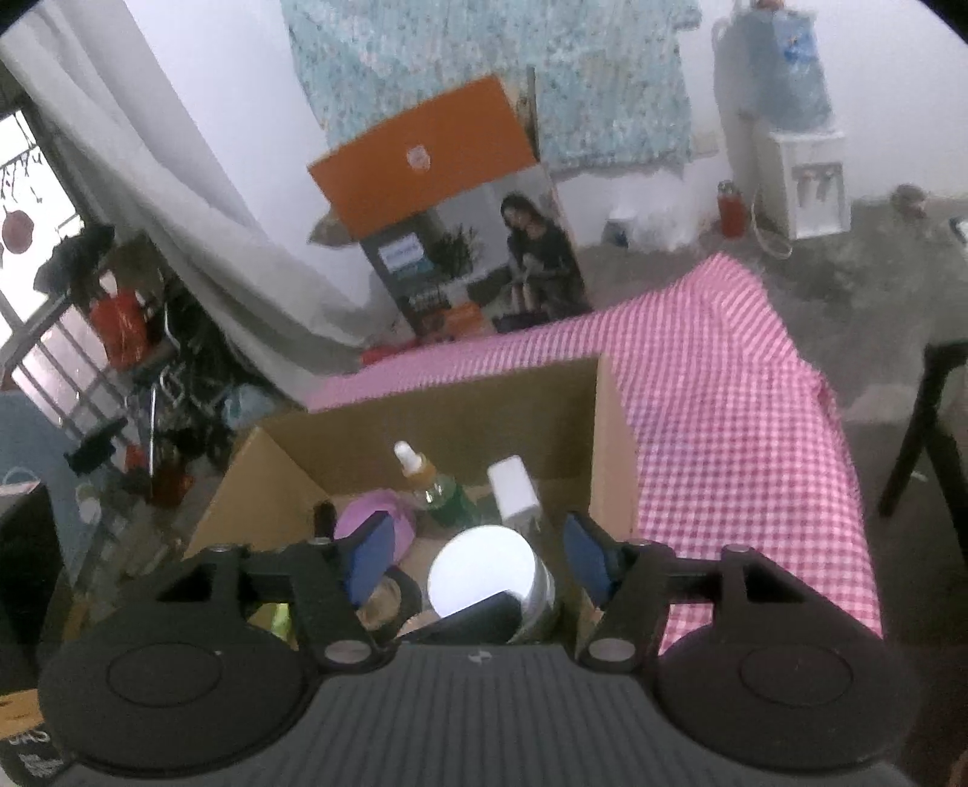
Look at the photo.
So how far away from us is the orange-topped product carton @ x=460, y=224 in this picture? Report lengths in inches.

Around 35.6 in.

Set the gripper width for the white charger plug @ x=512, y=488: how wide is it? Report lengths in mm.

Around 28 mm.

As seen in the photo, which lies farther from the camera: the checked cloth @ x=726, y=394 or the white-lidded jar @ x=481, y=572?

The checked cloth.

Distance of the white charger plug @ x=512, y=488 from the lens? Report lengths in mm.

Around 300 mm.

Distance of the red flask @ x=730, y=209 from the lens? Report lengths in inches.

Around 46.7 in.

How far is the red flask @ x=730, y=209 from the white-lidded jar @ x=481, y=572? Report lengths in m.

Around 1.471 m.

